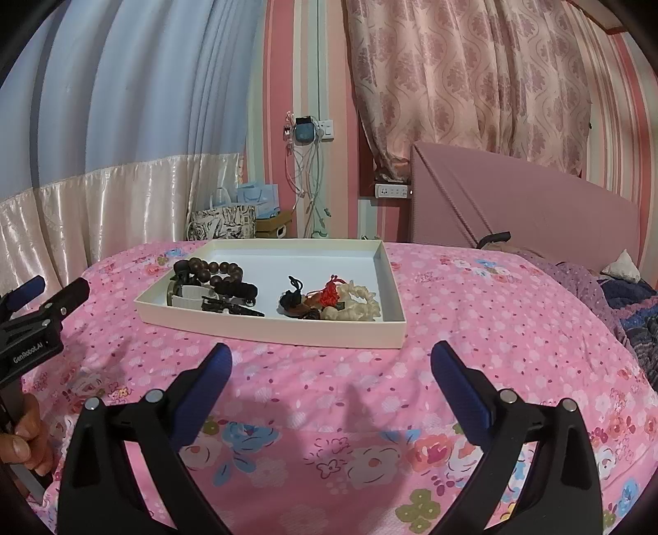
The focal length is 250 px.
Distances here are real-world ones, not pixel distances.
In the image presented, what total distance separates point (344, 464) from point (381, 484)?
1.13 inches

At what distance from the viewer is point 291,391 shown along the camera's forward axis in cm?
19.3

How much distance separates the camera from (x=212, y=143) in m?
0.853

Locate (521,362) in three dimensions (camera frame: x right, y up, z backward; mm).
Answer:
(196, -94, -191)

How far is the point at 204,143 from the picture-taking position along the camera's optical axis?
2.489 feet

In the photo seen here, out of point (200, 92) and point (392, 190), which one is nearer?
point (200, 92)

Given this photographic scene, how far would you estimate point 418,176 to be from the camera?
950 millimetres

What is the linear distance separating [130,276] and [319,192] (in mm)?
907

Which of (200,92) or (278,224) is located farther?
(278,224)

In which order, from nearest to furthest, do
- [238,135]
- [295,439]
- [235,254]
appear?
[295,439]
[235,254]
[238,135]

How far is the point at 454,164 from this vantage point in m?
0.922

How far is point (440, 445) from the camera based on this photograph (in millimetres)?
135

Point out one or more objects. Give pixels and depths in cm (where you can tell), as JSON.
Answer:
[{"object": "shallow white tray", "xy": [267, 329], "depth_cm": 24.2}, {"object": "cream bead bracelet", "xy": [358, 307]}, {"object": "pink headboard", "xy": [514, 206], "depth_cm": 91.2}, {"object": "white-strapped watch", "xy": [187, 294], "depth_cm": 29.1}, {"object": "red knot charm", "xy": [329, 294], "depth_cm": 28.3}, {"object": "brown bead bracelet", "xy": [224, 272]}]

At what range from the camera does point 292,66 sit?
896mm

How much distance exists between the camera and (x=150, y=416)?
0.169ft

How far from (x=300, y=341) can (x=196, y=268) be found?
192 mm

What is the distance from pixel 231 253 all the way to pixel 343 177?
0.774 m

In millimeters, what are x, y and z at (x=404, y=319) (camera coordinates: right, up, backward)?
(71, -47, -231)
